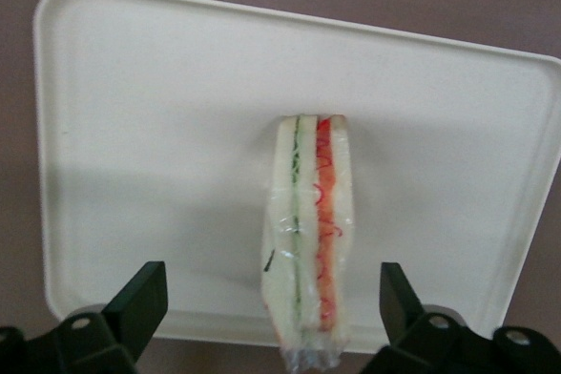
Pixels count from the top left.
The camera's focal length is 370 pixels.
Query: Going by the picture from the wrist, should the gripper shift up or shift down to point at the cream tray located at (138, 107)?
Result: up
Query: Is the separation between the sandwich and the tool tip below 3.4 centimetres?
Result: No
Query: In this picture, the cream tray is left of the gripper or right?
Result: left
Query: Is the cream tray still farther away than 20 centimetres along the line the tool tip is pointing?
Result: No
